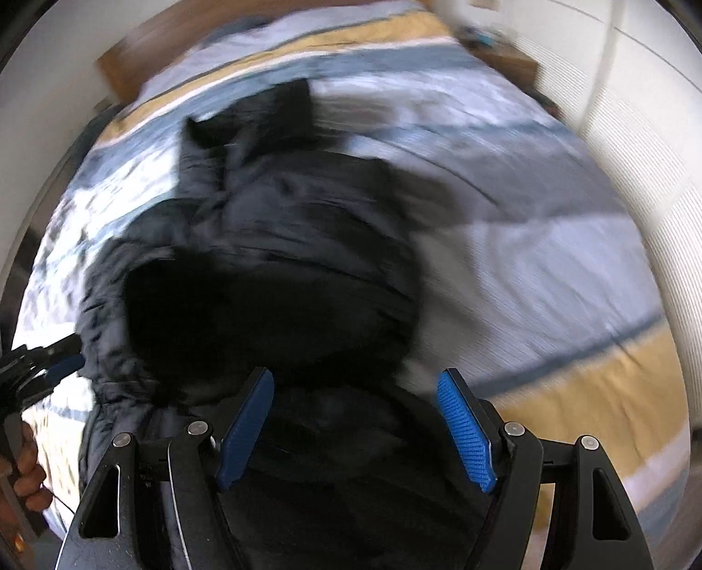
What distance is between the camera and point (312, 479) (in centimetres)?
16.4

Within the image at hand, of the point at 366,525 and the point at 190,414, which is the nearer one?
the point at 366,525

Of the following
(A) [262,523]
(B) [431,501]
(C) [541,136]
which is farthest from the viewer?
(C) [541,136]

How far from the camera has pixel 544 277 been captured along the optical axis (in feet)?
0.921

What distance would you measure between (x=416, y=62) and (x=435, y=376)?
2.732 feet

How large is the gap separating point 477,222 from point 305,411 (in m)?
0.289

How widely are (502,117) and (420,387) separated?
53.4 cm

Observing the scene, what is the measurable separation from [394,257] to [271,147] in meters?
0.277

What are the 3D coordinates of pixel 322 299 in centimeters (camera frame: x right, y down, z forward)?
(-2.3, 1.2, 22.3)

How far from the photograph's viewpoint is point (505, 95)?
0.475m

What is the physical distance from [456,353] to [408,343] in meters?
0.063

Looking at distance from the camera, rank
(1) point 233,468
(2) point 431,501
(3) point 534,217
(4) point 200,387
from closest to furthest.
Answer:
(1) point 233,468
(2) point 431,501
(4) point 200,387
(3) point 534,217

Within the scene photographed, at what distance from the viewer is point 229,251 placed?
0.254 m

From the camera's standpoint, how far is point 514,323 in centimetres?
26.2

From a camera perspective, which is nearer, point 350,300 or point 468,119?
point 350,300

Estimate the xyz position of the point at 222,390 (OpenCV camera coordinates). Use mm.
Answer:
(-110, 88, 209)

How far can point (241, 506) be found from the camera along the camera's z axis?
161 mm

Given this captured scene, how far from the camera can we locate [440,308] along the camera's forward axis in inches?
11.04

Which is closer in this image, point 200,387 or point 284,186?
point 200,387

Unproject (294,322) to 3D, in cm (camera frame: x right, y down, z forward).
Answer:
(-4.5, 3.0, 22.0)

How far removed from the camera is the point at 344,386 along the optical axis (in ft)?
0.723

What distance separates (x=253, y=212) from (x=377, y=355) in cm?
23.4

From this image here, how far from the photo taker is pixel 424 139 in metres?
0.414
